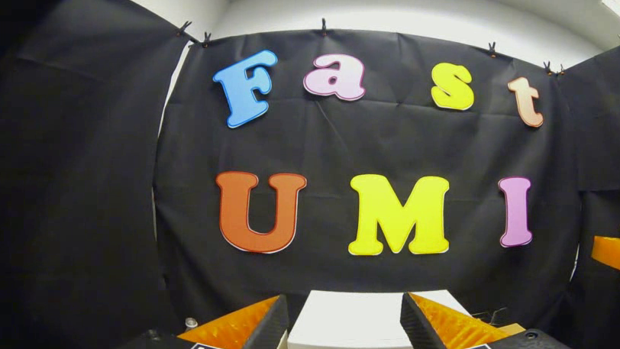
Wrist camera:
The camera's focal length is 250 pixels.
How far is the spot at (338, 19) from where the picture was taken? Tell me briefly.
86.5 cm, roughly.
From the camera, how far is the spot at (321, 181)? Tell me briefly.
Maybe 76.2 cm.
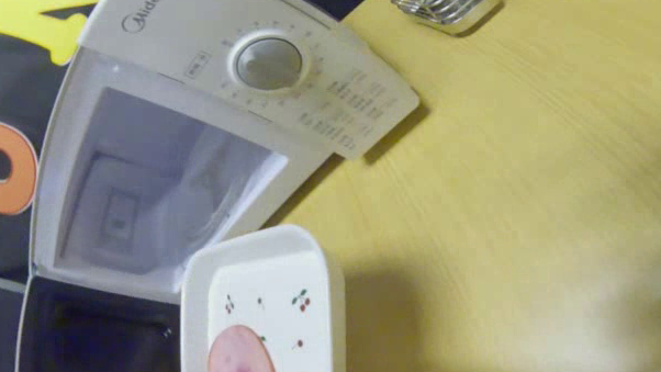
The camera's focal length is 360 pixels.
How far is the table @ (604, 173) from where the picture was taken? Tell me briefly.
16.0 cm, roughly.
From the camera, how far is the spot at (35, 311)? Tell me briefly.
Maybe 26.4 cm.
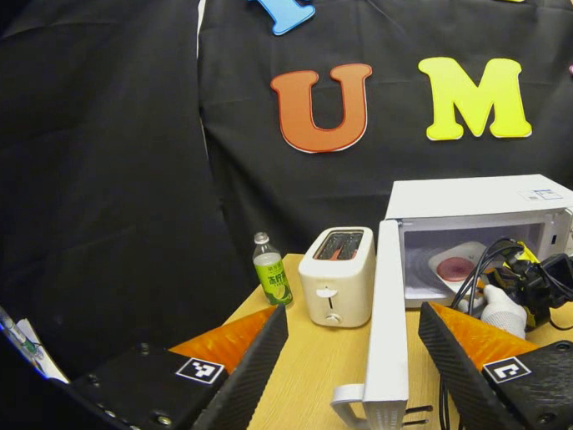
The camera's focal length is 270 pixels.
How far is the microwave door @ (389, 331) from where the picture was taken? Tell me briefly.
17.9 cm, roughly.
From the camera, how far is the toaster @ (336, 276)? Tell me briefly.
Maybe 42.2 cm.
